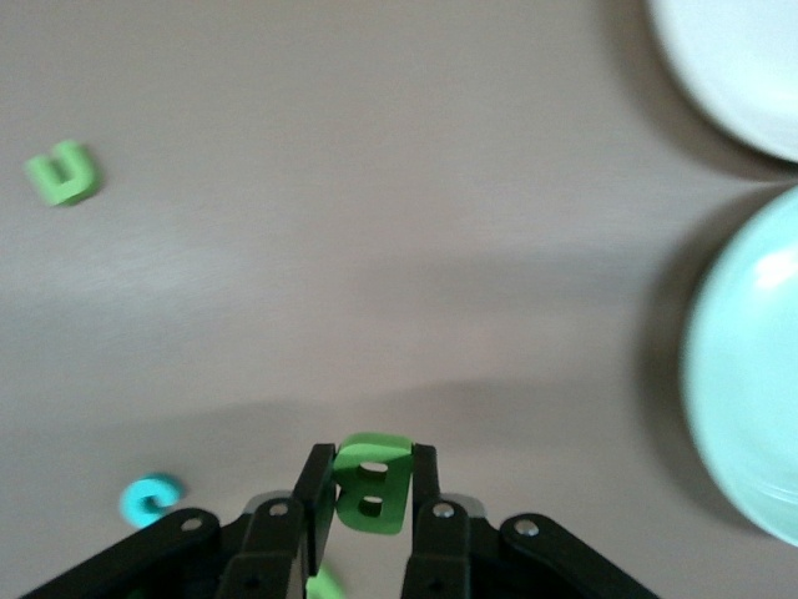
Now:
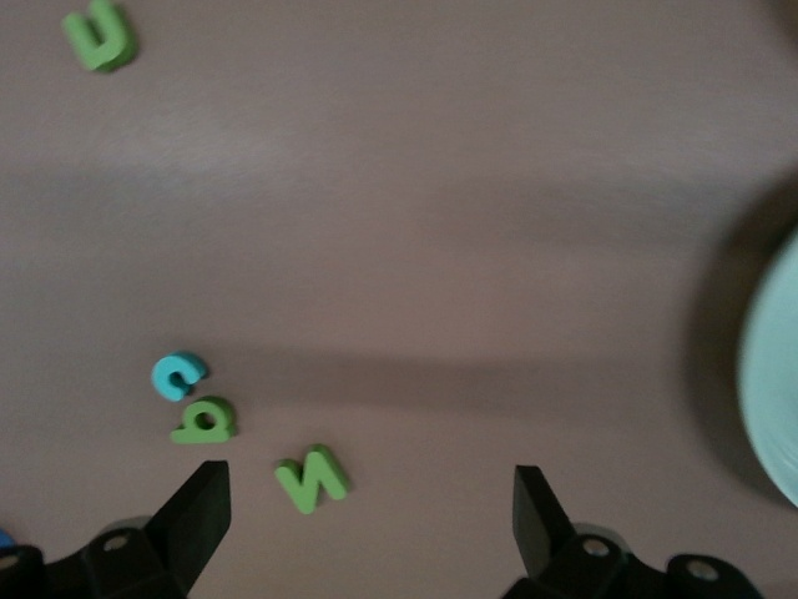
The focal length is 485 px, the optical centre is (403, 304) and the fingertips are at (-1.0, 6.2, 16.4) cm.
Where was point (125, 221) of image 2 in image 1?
[89, 345]
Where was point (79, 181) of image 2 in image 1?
[38, 311]
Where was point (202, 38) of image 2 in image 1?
[168, 168]
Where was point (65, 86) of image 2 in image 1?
[25, 222]
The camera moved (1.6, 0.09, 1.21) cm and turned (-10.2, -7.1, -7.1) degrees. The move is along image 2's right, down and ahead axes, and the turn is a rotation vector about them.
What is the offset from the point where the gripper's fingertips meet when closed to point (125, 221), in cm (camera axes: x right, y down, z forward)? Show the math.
In image 1: (89, 345)
Lens distortion: small
Without the rotation = (89, 345) rotated by (10.2, 7.1, 7.1) degrees = (169, 225)
Disparity in x = 169 - 125 = 44 px
Pixels from centre = 169 - 403 = -234 px
Depth = (focal length · move right - pixels from centre · move ahead) / disparity = (485 · 1.6 - (-234) · 1.21) / 44 = (776 - (-283.14)) / 44 = 1059.14 / 44 = 24.1 cm
Right of the camera = (x - centre x) · depth / focal length = (125 - 403) · 24.1 / 485 = -13.8 cm
Down from the camera = (y - centre y) · depth / focal length = (221 - 304) · 24.1 / 485 = -4.1 cm
From the fingertips = (right, down, depth) - fingertips = (-13.8, -4.1, 24.1) - (-1.0, 6.2, 16.4) = (-12.8, -10.3, 7.7) cm
Is that point where the fingertips would close? no
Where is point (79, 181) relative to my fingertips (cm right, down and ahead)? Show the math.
In image 1: (38, 311)
Lens distortion: small
Without the rotation = (38, 311) rotated by (10.2, 7.1, 7.1) degrees = (125, 188)
Disparity in x = 125 - 79 = 46 px
Pixels from centre = 125 - 403 = -278 px
Depth = (focal length · move right - pixels from centre · move ahead) / disparity = (485 · 1.6 - (-278) · 1.21) / 46 = (776 - (-336.38)) / 46 = 1112.38 / 46 = 24.2 cm
Right of the camera ≈ -16.4 cm
Down from the camera ≈ -6.2 cm
From the fingertips = (right, down, depth) - fingertips = (-16.4, -6.2, 24.2) - (-1.0, 6.2, 16.4) = (-15.4, -12.4, 7.8) cm
Is that point where the fingertips would close? no
